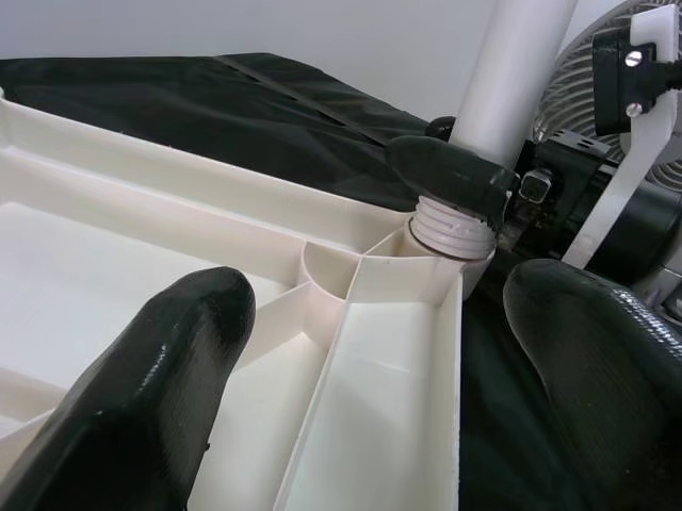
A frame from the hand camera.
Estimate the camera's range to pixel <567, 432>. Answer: 3 inches
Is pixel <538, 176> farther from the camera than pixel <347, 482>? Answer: yes
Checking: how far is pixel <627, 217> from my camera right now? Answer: 6 inches
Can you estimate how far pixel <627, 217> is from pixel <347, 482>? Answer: 6 inches
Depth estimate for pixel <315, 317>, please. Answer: 8 inches
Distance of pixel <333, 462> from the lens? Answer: 6 inches
